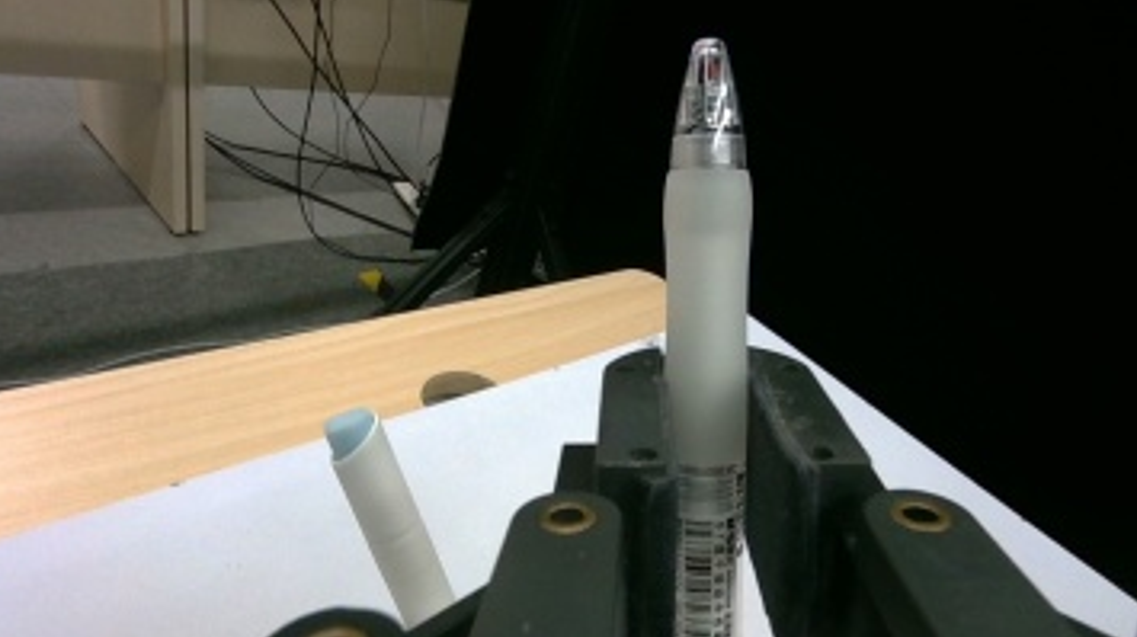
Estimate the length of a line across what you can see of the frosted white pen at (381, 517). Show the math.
True size ≈ 1.3 cm
Endpoints: (359, 527), (415, 503)
Size in pixels = √((415 - 359)² + (527 - 503)²) = 61 px
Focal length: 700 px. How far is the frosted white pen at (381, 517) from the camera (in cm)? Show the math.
Distance = focal length · true size / size in pixels = 700 · 1.3 / 61 = 14.9 cm
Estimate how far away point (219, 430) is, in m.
0.322
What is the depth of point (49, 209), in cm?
140.6
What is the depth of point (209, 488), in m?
0.274
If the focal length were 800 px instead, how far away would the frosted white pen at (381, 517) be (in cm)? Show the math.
Distance = focal length · true size / size in pixels = 800 · 1.3 / 61 = 17.0 cm
